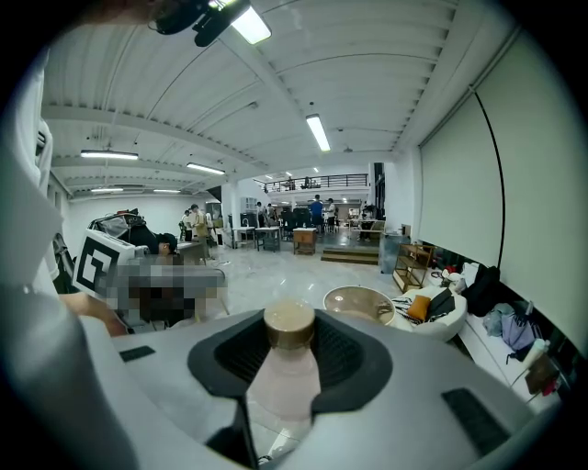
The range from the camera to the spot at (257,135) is 7.7 feet.
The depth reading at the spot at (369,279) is 7.6 feet.
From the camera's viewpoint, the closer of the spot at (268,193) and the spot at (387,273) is the spot at (387,273).
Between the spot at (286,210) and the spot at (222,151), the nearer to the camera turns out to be the spot at (222,151).
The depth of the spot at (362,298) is 4.0 feet.
